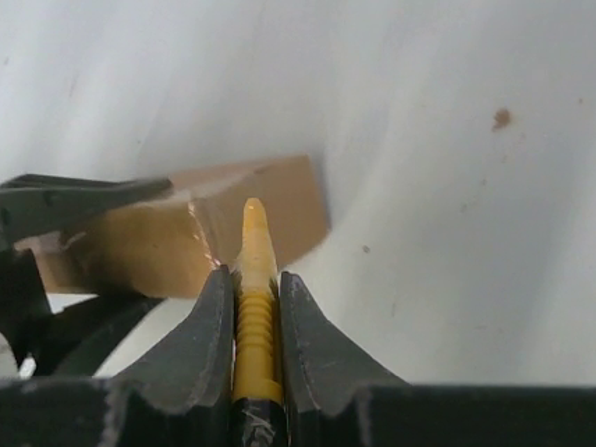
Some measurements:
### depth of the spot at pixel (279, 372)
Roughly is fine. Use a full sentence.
In this image, the depth of the spot at pixel (279, 372) is roughly 10 centimetres.

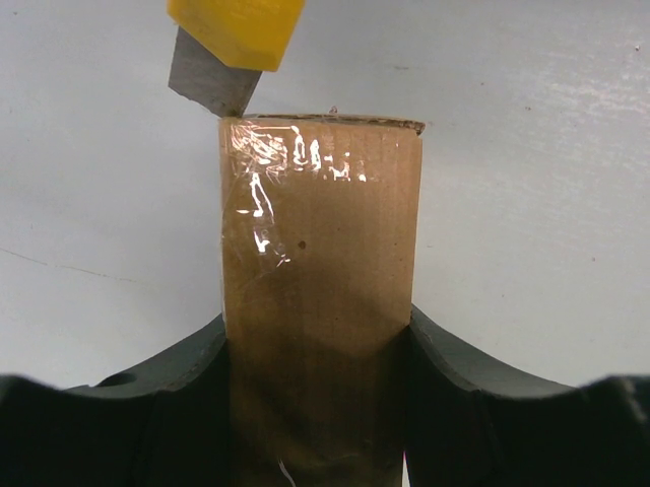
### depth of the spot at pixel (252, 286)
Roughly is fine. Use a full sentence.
In this image, the depth of the spot at pixel (252, 286) is roughly 9 centimetres.

